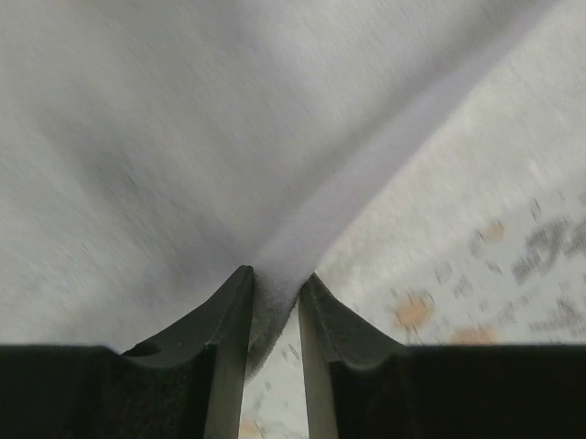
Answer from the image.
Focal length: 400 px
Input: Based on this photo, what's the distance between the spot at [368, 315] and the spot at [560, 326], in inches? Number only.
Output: 3.8
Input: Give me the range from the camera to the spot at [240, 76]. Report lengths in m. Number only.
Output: 0.133
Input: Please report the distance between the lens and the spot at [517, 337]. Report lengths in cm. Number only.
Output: 19.0
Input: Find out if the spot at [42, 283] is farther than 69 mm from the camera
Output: Yep.
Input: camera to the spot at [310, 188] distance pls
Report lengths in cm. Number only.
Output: 15.1
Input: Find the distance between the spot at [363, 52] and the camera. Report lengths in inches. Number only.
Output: 5.2
